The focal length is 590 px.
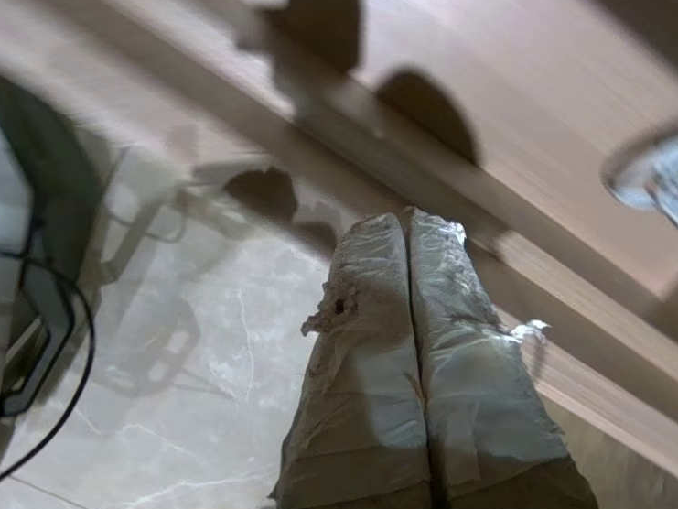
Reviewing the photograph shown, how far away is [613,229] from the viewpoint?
0.50 m

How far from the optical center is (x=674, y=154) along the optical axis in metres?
0.45

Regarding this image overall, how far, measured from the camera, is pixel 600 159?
478 mm

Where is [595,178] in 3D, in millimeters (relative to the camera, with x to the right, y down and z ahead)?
(212, -63, 483)

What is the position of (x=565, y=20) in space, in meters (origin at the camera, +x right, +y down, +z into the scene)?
(0.169, -0.174, 0.437)

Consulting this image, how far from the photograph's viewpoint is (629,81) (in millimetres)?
457

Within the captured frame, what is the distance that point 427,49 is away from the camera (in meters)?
0.44

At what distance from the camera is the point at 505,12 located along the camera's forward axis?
0.43 metres

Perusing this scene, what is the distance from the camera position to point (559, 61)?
446 mm

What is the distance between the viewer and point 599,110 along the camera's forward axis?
0.46 meters

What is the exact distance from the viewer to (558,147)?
472mm
